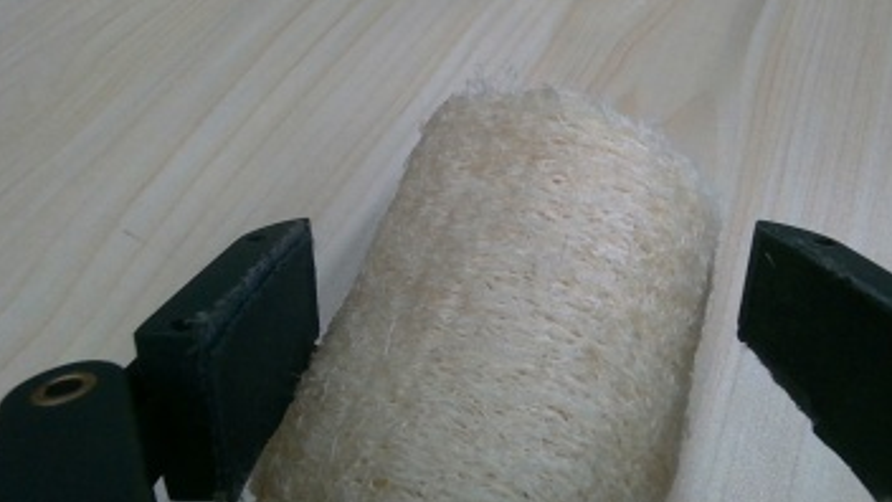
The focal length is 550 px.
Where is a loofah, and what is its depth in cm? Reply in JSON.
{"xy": [490, 406], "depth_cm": 7.1}
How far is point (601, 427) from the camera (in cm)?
7.5
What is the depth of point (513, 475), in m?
0.068
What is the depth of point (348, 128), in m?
0.165
